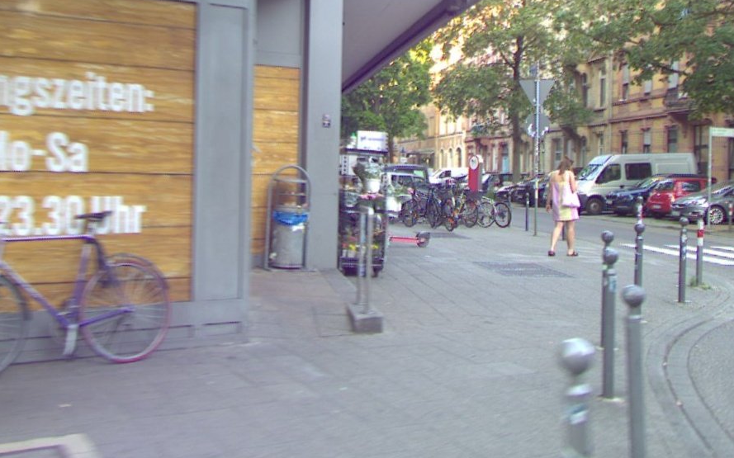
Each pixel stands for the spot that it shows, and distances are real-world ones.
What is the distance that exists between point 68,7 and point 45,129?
819 mm

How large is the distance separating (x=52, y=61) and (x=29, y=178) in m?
0.79

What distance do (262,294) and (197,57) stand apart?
2.34m

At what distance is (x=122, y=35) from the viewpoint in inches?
219

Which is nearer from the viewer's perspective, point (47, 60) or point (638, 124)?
point (47, 60)

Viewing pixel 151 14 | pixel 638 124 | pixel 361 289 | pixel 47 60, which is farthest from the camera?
pixel 638 124

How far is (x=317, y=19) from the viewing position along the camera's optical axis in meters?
9.62

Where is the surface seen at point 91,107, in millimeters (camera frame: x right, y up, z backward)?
(-1928, 813, -5516)

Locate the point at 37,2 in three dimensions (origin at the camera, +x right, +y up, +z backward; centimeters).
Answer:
(-222, 147, -524)

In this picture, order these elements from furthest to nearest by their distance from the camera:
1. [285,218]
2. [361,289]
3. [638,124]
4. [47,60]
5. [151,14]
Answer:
1. [638,124]
2. [285,218]
3. [361,289]
4. [151,14]
5. [47,60]

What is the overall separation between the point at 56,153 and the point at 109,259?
789 millimetres

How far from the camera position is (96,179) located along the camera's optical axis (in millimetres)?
5557

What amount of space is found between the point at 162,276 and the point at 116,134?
102cm

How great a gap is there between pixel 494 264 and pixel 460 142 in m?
68.6

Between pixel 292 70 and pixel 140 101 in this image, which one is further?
pixel 292 70

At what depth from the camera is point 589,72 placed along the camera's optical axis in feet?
171

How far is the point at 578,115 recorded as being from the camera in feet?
153

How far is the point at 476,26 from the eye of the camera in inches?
1920

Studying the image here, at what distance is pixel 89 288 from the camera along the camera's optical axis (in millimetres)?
5441

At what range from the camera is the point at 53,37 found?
5.31 metres

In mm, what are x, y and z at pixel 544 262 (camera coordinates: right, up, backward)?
(2598, -461, -12656)

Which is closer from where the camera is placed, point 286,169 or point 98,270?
point 98,270

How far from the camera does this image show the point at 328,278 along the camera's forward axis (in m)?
8.74
